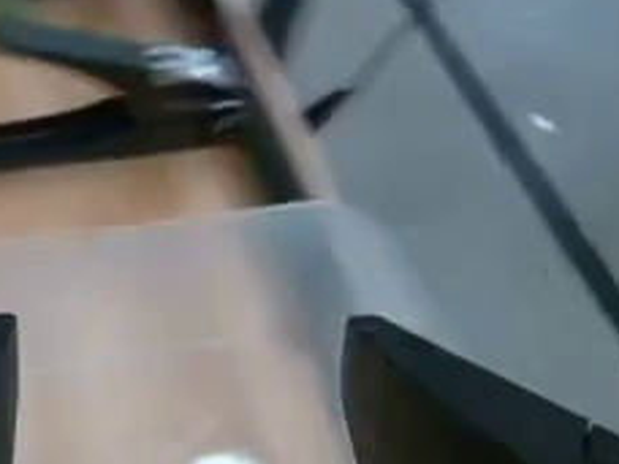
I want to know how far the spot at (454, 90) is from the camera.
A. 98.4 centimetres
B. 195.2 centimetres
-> B
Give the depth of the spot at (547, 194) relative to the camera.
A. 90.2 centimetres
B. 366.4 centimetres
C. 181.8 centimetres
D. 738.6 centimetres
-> C
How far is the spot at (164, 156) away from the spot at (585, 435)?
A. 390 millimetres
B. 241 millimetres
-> A
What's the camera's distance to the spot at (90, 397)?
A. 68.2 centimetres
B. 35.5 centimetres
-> B
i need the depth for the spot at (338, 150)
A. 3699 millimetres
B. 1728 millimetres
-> B
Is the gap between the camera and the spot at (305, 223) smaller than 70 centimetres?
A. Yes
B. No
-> A
